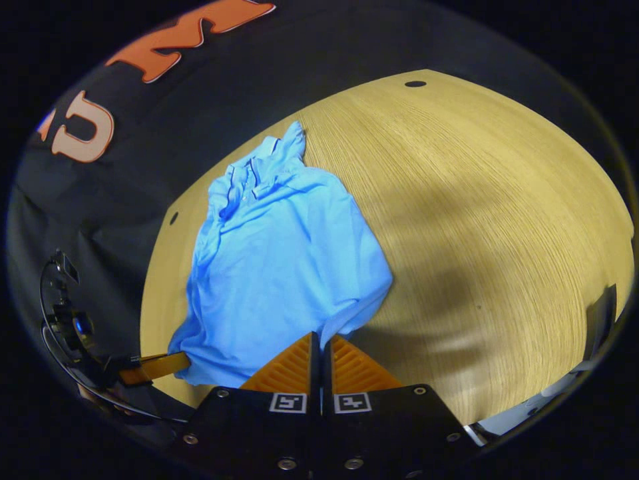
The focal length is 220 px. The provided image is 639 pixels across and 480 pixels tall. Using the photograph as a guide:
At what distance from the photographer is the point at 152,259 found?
554 millimetres

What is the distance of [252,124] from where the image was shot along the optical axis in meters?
0.504

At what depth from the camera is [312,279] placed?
0.688 ft

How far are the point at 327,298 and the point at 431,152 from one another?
229 mm

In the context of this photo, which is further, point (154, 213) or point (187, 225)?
point (154, 213)

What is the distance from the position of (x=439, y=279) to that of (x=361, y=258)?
7.4 centimetres

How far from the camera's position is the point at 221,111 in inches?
16.63

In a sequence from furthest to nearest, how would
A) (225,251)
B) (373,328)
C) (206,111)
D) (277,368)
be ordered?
(206,111), (225,251), (373,328), (277,368)

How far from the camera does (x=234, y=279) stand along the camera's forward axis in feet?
0.889

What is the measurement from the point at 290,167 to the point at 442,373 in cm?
34.5

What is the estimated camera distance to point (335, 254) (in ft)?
0.686

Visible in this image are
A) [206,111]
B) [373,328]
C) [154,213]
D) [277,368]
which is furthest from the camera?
[154,213]

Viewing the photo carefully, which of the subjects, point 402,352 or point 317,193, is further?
point 317,193

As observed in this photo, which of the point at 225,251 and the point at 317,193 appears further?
the point at 225,251

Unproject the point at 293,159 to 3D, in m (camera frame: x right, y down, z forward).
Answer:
(-0.041, -0.149, 0.322)

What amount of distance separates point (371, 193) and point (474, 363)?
220mm

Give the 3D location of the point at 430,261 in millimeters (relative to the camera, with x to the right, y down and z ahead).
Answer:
(96, 21, 166)

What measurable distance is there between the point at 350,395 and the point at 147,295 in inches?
25.94

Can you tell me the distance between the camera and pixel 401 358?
0.452 ft

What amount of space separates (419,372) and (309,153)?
14.74 inches

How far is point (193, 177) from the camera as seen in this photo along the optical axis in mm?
614

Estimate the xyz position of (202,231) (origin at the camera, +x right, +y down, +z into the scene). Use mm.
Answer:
(-212, -18, 347)

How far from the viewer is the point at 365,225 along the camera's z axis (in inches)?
8.29
